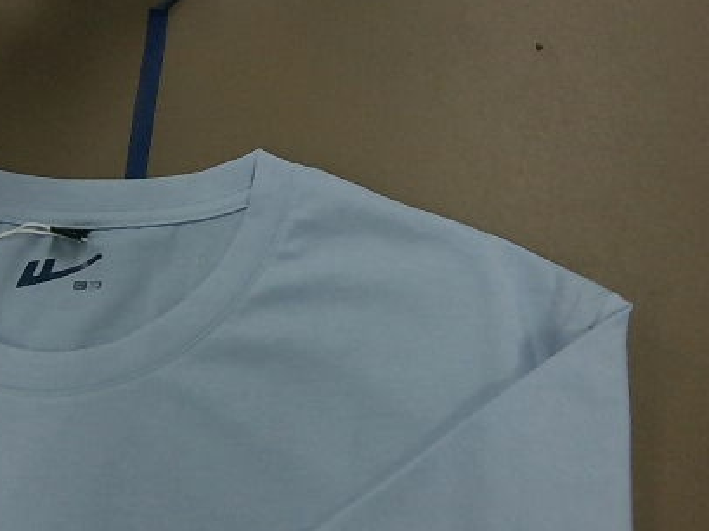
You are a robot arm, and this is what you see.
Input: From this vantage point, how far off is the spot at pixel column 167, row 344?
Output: About 0.335 metres.
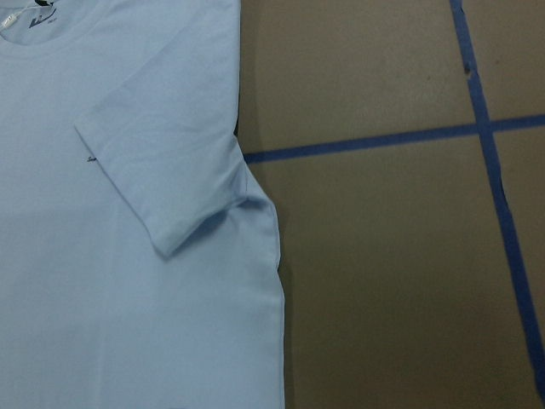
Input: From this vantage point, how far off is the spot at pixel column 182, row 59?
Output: About 0.387 metres.
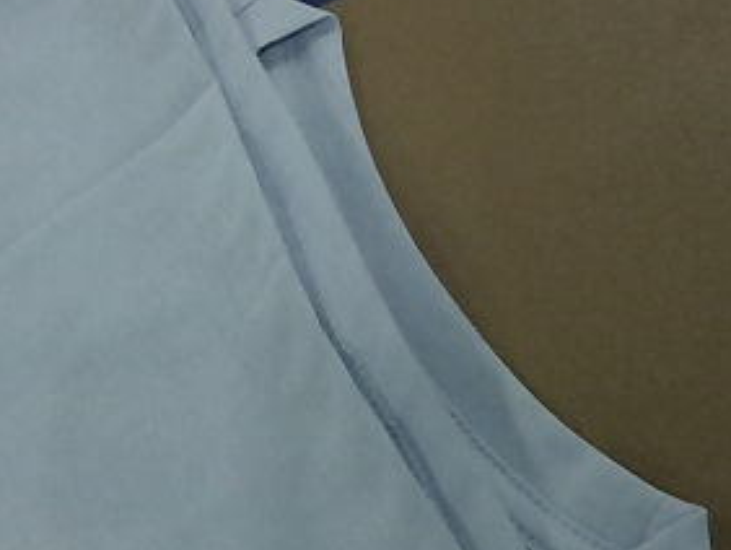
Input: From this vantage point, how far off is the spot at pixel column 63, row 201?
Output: About 0.334 metres.
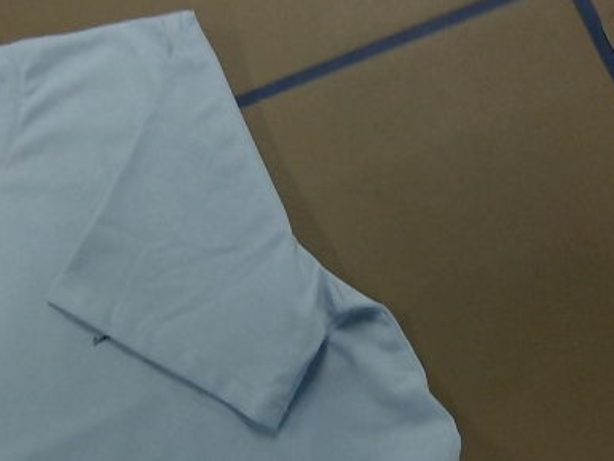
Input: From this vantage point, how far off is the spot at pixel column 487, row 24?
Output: About 0.497 metres.
